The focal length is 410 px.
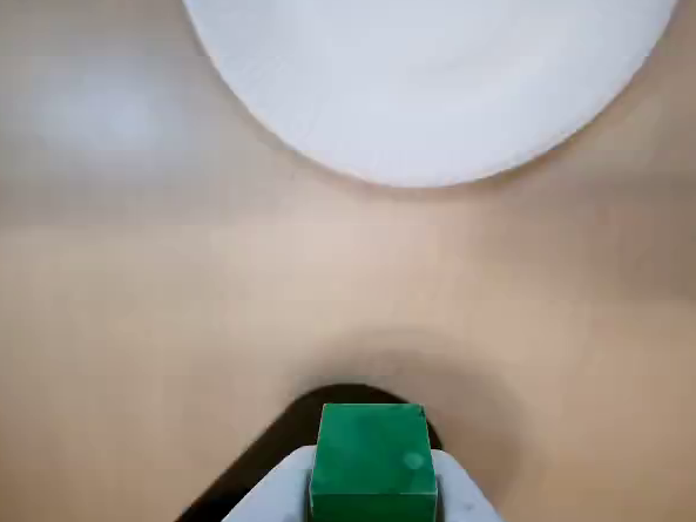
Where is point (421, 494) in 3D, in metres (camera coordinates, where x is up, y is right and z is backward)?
(-0.043, 0.014, -0.074)

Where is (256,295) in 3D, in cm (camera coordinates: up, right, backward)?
(-1.9, -5.0, -21.9)

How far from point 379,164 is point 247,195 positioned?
2.66 inches

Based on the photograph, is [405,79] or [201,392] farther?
[201,392]

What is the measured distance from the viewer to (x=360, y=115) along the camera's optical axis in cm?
17.9

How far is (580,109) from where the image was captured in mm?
168

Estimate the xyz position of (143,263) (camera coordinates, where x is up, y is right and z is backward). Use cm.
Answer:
(-0.1, -11.4, -22.1)

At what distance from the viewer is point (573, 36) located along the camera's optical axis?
0.535 feet

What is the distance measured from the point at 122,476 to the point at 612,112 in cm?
34.1

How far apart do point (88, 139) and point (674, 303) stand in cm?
29.1

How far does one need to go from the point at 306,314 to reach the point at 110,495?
0.659 feet

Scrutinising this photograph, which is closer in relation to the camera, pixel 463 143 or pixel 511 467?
pixel 463 143

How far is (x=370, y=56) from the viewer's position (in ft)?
0.570

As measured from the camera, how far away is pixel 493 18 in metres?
0.165

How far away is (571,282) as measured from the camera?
0.645ft

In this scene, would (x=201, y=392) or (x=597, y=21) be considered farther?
(x=201, y=392)

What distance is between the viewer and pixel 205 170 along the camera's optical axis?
0.201 metres

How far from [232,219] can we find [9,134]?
13.0 centimetres

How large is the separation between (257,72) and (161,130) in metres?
0.058

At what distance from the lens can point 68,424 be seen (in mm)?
255

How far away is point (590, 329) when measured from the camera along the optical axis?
0.662 ft
